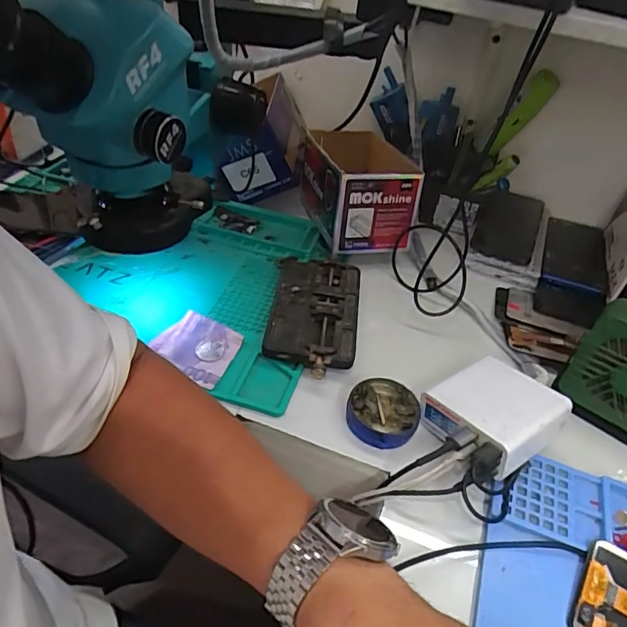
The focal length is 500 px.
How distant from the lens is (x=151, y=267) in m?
0.540

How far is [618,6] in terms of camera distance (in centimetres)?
51.8

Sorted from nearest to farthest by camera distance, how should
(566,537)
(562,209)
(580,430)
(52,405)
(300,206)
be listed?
(52,405)
(566,537)
(580,430)
(300,206)
(562,209)

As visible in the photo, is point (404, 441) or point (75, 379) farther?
point (404, 441)

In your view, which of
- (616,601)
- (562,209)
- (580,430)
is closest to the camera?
(616,601)

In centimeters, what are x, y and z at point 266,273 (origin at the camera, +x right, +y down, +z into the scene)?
(-5.3, -4.4, 56.3)

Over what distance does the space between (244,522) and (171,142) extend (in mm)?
246

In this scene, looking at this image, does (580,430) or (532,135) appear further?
(532,135)

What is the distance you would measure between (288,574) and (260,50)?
480 mm

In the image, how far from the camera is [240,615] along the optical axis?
1.503 ft

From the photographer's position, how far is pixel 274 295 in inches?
20.71

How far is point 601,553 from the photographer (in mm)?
356

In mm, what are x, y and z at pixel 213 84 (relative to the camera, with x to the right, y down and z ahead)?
(-93, -214, 469)

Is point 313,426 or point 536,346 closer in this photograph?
point 313,426

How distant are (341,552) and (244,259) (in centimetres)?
39.4

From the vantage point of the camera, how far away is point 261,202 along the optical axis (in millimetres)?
665

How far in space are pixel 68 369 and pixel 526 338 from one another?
41.9 cm

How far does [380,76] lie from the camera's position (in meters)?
0.625

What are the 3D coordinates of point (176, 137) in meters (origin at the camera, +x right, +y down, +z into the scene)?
(-0.092, -0.119, 0.339)

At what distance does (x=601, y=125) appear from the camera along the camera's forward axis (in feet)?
2.205

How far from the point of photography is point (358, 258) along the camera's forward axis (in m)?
0.588

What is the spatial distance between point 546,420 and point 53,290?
0.365 metres

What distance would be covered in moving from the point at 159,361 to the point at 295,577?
0.177m
